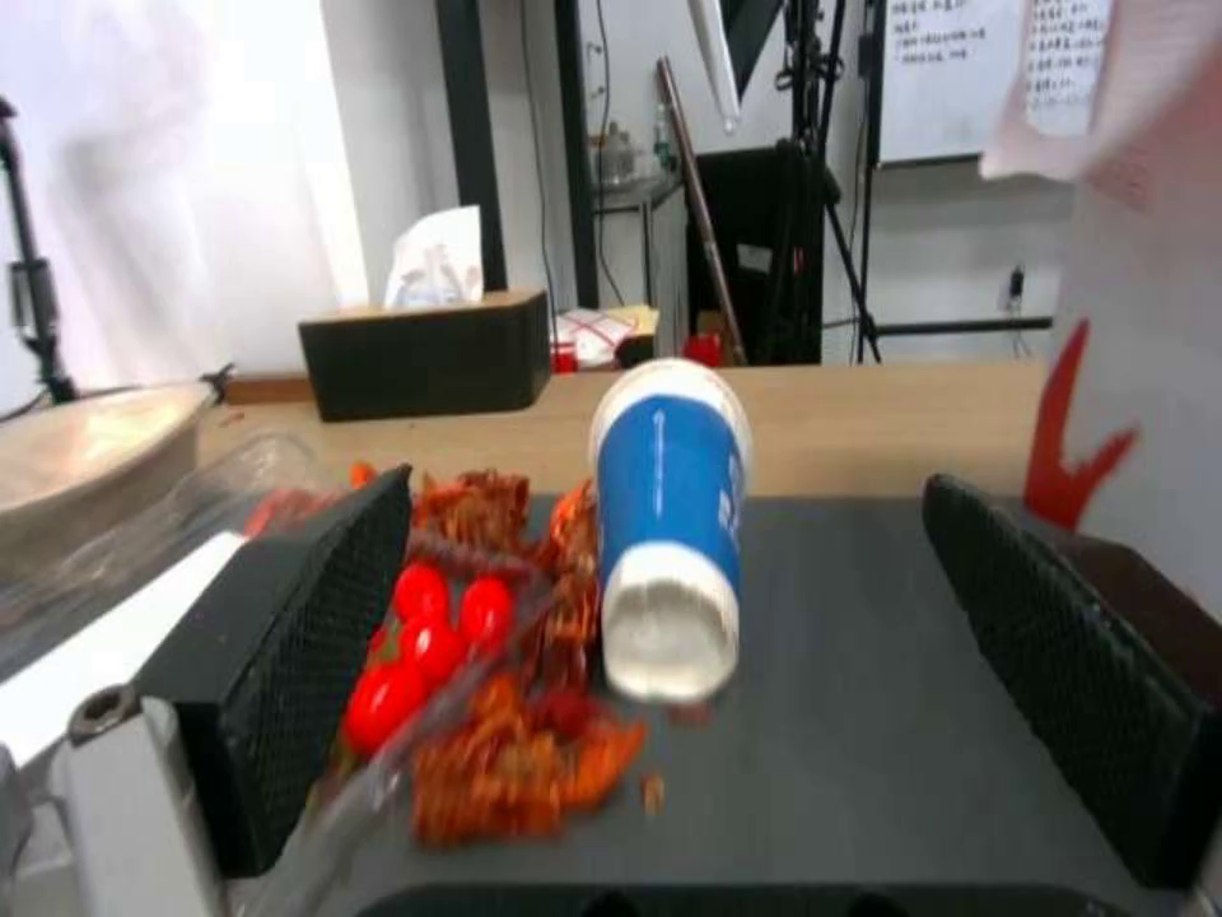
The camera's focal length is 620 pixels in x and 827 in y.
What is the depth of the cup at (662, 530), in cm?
28.6
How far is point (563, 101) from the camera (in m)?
1.209
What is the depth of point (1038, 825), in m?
0.207
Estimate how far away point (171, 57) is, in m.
0.661
